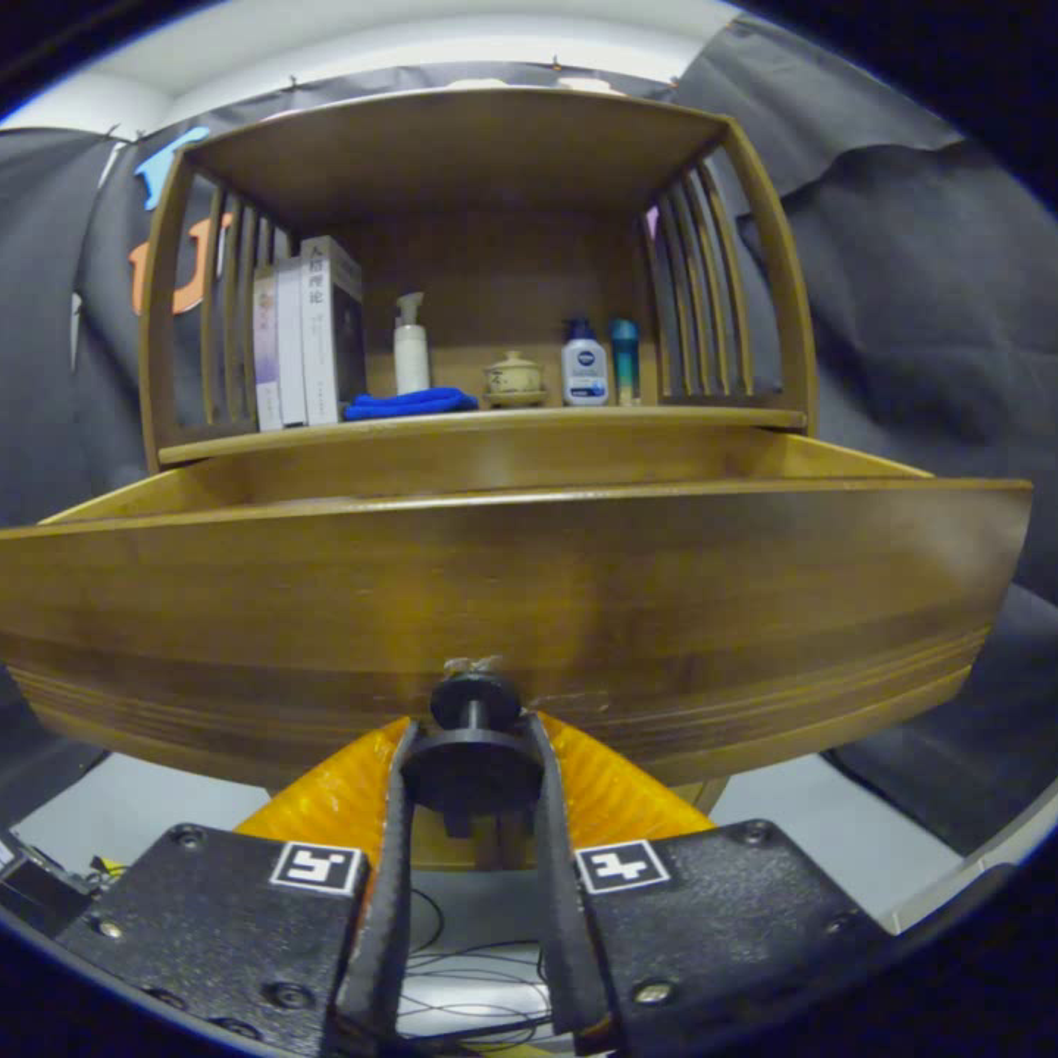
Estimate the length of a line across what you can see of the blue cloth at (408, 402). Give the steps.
True span ≈ 14.6 cm
Edge pixels: (345, 408), (474, 396)
Span in the image = √((474 − 345)² + (408 − 396)²) = 130 px
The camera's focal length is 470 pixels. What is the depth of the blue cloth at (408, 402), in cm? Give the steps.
Distance from the camera = focal length × true span ÷ span in the image = 470 × 14.6 ÷ 130 = 52.8 cm
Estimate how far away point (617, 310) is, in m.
0.587
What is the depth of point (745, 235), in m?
0.722
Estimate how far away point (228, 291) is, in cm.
39.9
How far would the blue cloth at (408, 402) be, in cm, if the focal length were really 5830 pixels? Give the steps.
Distance from the camera = focal length × true span ÷ span in the image = 5830 × 14.6 ÷ 130 = 654.8 cm
